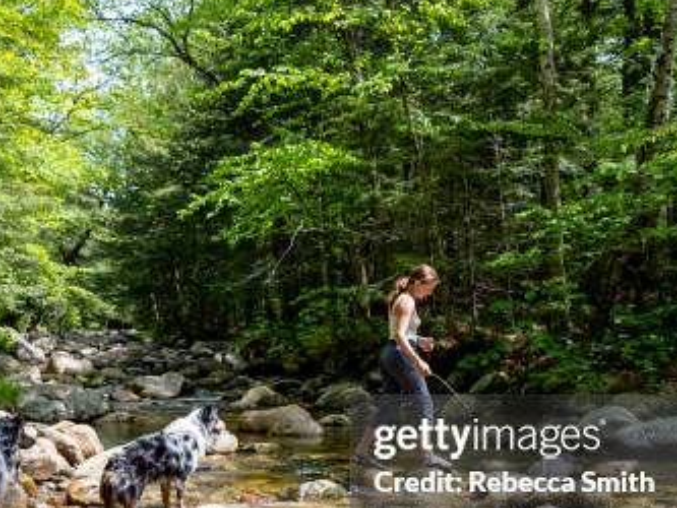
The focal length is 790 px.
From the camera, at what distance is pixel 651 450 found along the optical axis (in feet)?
32.3

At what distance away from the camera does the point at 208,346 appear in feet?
98.1

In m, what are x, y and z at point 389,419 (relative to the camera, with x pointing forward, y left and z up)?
(9.26, -0.58, -1.94)

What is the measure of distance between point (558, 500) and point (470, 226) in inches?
328

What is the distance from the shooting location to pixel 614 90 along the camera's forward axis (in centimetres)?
1957

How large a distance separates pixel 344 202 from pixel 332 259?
454cm

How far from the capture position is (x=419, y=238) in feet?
54.5

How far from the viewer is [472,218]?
15.6 metres

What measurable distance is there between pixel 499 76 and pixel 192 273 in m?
17.5

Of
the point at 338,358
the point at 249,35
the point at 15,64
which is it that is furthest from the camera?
the point at 249,35

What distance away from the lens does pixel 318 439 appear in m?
12.6

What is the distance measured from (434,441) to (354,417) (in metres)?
4.01

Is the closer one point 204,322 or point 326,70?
point 326,70

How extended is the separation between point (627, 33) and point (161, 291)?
19.6 meters

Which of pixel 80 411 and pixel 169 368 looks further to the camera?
pixel 169 368

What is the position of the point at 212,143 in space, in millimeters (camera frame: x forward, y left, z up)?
(22890, 3667, 3191)

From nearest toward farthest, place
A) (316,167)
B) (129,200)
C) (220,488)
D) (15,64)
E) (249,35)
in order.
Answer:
(220,488) < (15,64) < (316,167) < (249,35) < (129,200)

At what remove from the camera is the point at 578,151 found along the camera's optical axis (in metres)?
15.5

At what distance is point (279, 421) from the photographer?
44.0 feet

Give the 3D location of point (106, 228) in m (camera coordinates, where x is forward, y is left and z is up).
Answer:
(29.58, 8.86, 0.99)

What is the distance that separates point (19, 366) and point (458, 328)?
15208mm

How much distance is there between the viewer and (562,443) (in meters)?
10.6

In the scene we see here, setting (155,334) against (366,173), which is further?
(155,334)
